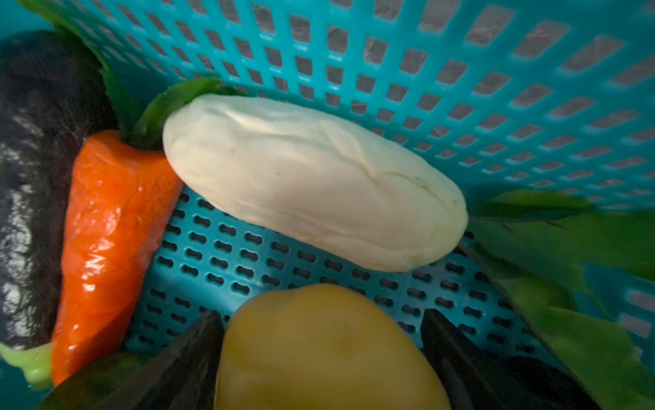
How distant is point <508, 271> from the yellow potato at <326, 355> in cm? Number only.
8.3
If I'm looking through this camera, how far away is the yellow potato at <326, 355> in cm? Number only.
6.8
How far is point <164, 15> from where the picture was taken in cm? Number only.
7.5
